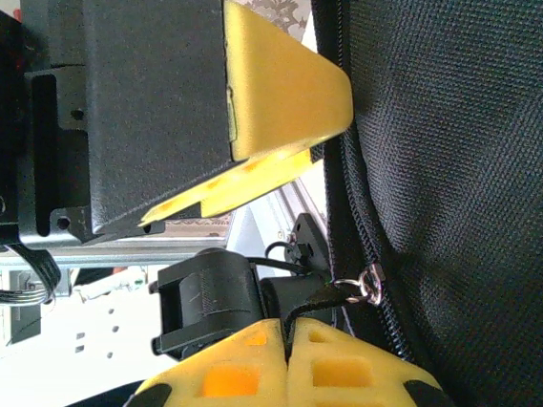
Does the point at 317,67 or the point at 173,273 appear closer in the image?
the point at 317,67

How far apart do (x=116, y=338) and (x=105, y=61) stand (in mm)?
260

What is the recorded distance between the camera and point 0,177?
0.092 m

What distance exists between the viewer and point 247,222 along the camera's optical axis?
1.954ft

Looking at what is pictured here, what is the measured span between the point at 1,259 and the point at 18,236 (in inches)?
23.53

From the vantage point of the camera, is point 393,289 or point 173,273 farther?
point 173,273

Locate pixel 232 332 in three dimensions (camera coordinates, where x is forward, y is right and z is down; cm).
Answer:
(26.4, -2.7, 9.1)

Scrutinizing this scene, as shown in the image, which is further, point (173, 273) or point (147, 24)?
point (173, 273)

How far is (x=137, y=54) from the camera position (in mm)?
77

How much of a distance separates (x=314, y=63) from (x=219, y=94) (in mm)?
27

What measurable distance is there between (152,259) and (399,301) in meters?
0.612

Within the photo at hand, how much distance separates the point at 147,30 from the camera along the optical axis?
7.8cm

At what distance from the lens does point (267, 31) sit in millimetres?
81

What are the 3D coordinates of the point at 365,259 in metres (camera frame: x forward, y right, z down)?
(0.110, 0.028, 0.017)

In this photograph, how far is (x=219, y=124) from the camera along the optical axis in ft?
0.255

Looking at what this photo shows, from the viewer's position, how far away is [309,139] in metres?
0.089

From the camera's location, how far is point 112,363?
0.924 feet
